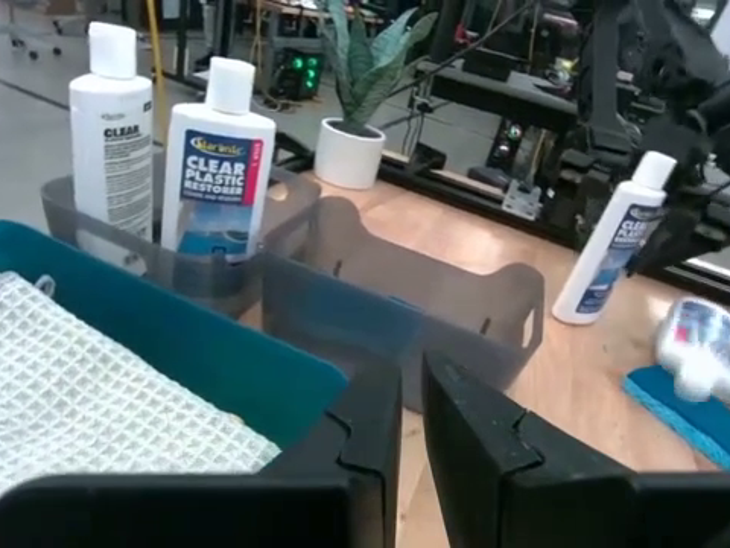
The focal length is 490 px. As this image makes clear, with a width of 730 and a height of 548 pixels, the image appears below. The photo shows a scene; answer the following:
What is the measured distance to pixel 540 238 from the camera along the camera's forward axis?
2.323ft

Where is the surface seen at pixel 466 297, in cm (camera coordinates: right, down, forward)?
(8.8, 2.1, 42.8)

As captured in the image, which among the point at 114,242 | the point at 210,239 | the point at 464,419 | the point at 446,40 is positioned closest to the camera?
the point at 464,419

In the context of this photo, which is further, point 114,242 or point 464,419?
point 114,242

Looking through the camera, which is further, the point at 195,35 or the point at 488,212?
the point at 195,35

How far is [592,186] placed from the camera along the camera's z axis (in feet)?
1.706

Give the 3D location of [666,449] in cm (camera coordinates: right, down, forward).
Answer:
(22.8, 13.3, 36.9)

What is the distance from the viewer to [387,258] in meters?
0.439

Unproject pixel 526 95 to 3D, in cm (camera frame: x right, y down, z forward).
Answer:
(34.5, -38.0, 105.1)

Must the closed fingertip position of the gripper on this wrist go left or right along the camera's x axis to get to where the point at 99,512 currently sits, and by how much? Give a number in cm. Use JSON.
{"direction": "left", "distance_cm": 2.8}

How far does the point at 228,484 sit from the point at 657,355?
532mm

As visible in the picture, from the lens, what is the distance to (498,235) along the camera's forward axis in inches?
26.87

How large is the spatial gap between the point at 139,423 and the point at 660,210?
0.474 meters

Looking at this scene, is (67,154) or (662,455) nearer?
(662,455)

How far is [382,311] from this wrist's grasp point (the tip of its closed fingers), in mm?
193

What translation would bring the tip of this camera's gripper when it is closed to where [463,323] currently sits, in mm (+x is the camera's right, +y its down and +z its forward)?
(77, 24, 327)

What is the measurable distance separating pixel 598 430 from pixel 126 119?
40.0 cm

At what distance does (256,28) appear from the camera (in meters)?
4.282

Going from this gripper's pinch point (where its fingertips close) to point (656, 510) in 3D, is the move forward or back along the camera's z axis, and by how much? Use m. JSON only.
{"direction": "back", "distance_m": 0.075}

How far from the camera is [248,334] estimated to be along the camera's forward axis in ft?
0.868

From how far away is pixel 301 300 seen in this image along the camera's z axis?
0.324m

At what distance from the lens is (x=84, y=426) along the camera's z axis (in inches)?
8.10

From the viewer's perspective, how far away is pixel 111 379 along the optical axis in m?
0.225

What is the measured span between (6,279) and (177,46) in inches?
186.77

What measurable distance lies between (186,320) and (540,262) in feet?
1.585

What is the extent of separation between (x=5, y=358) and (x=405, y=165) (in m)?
0.663

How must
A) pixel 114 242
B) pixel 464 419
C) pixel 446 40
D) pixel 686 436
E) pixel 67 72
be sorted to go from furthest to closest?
pixel 67 72, pixel 446 40, pixel 686 436, pixel 114 242, pixel 464 419
